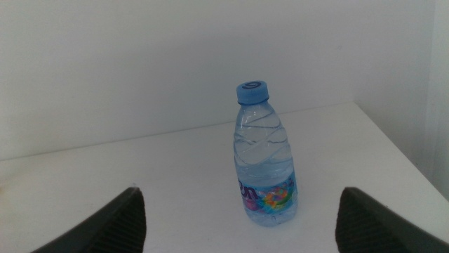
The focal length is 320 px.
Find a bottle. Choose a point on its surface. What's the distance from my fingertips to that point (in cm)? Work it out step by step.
Where the fingertips would meet: at (242, 210), depth ≈ 11.9 cm
Bottle: at (262, 153), depth ≈ 33.2 cm
Forward = object depth - fingertip depth = 33.2 - 11.9 = 21.3 cm
Right of the fingertips ≈ 3.3 cm
Down from the fingertips ≈ -0.3 cm
Total distance = sqrt(forward^2 + right^2 + down^2) = sqrt(21.3^2 + 3.3^2 + (-0.3)^2) = 21.6 cm
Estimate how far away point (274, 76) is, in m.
0.621
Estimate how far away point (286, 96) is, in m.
0.639
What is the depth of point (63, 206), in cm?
48.5
